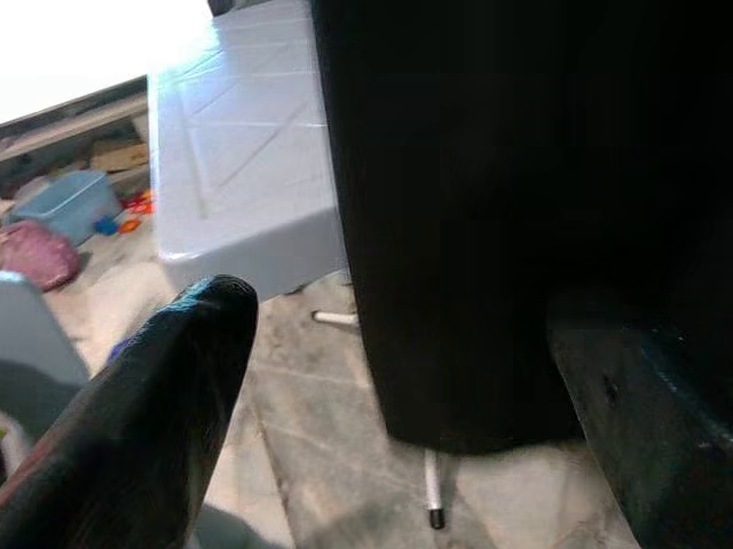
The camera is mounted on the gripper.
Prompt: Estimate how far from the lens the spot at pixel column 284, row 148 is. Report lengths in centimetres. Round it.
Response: 32 cm

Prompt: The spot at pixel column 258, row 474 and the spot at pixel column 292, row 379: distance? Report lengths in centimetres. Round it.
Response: 22 cm

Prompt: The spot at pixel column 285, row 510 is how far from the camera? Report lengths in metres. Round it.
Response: 0.87 m

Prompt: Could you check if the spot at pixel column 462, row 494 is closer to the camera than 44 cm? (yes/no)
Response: No

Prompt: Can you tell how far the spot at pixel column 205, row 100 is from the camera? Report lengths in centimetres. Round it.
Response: 44 cm

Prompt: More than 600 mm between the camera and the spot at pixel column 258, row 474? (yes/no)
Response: Yes

